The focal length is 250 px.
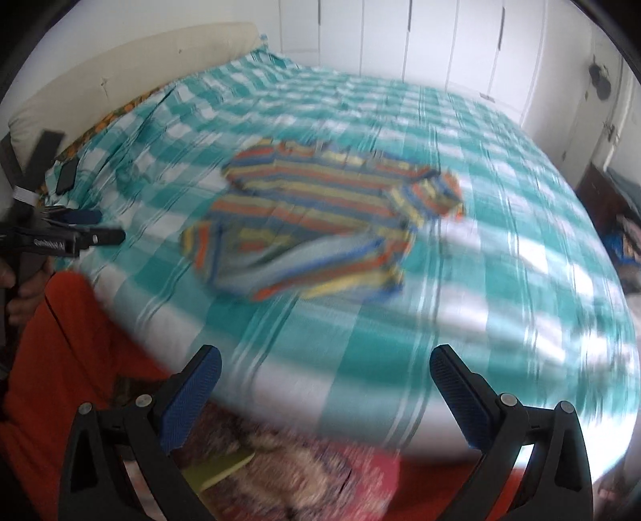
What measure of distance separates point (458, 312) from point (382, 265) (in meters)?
0.123

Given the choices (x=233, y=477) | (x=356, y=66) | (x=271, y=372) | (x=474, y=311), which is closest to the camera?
(x=271, y=372)

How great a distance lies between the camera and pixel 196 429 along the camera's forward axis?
0.569 meters

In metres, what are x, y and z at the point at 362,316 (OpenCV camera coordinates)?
(0.045, 0.049, 0.289)

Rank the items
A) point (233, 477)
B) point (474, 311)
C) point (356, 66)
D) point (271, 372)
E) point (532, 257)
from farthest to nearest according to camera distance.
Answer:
1. point (356, 66)
2. point (233, 477)
3. point (532, 257)
4. point (474, 311)
5. point (271, 372)

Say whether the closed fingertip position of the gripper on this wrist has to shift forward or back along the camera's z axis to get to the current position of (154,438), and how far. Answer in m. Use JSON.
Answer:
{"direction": "back", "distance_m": 0.082}

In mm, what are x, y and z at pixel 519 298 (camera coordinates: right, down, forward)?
(308, 38, 299)

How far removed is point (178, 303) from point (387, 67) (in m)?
2.400

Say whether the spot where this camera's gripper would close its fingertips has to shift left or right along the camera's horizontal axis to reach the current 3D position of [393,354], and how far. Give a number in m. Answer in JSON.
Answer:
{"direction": "right", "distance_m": 0.076}

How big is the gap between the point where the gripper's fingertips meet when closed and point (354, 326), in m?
0.156

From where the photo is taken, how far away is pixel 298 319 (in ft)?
0.934

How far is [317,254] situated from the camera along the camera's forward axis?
1.087 feet

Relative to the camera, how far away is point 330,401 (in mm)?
224

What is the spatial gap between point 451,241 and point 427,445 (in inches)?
12.15

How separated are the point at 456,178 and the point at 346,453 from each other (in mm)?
765

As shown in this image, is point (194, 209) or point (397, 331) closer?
point (397, 331)

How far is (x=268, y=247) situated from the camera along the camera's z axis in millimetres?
363

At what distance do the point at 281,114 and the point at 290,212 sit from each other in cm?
56.5

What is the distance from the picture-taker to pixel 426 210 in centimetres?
41.4

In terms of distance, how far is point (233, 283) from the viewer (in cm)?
30.6

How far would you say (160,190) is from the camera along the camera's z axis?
0.488 m

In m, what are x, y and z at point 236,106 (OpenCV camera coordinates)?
(-0.353, -0.681, 0.785)

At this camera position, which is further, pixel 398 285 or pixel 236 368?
pixel 398 285

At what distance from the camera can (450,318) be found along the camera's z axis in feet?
0.933

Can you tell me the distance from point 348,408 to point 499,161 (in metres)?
0.788

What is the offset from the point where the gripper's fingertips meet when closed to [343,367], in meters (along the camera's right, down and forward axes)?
(0.019, 0.061, 0.117)

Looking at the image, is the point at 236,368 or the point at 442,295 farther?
the point at 442,295
